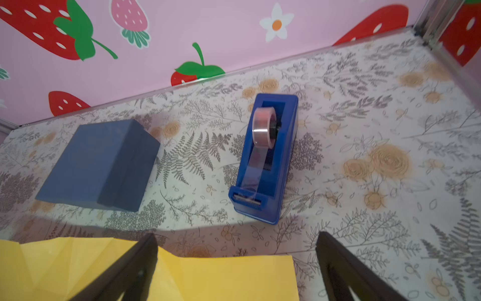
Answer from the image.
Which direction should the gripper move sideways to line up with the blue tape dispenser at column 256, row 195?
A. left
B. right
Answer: B.
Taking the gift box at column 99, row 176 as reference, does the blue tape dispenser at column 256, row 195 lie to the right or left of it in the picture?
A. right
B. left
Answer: A.
